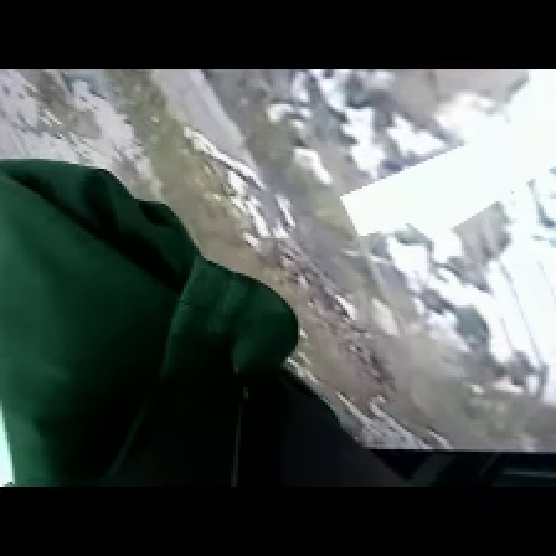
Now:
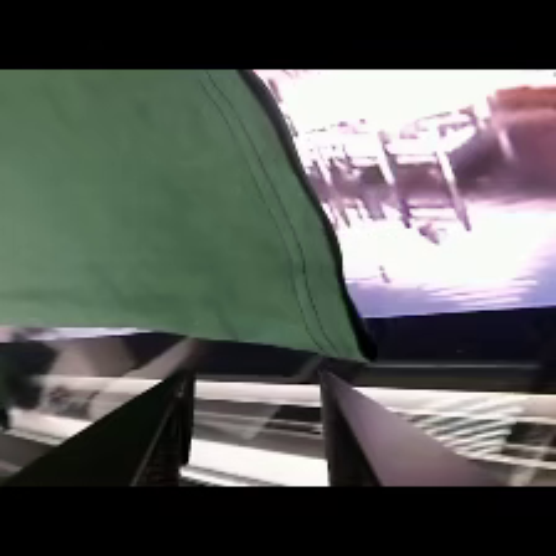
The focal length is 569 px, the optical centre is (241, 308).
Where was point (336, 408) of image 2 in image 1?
on the gripper
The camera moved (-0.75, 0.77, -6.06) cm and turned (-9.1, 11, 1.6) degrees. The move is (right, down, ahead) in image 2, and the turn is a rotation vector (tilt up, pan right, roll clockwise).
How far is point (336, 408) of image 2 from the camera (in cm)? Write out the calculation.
Same point in image 1: it moves with the camera, so can't triangulate
Estimated depth ≈ 14.2 cm
